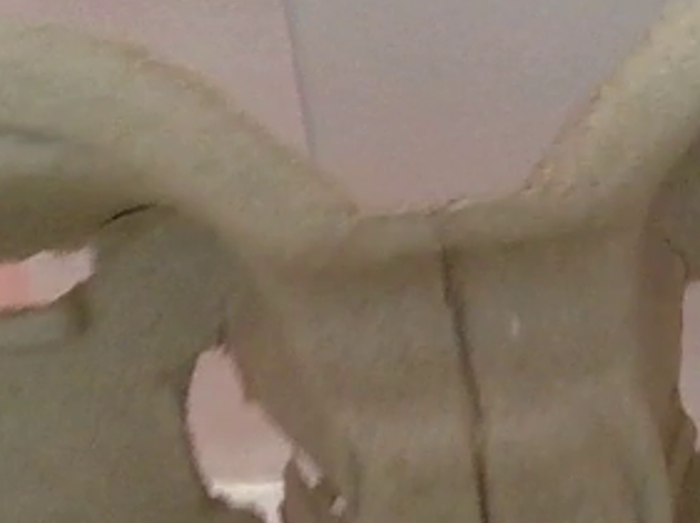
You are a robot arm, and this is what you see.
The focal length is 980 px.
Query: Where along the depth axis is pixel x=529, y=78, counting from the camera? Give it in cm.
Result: Roughly 17.5cm.
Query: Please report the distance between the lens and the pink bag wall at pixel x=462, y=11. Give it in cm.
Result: I'd say 17.3cm.
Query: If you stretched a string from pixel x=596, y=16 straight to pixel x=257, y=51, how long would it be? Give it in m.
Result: Looks like 0.060m.
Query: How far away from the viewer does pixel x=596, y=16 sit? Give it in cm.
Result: It's about 16.9cm away.
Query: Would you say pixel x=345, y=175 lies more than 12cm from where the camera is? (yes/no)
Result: Yes.
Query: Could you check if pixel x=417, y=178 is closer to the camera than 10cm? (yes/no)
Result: No.
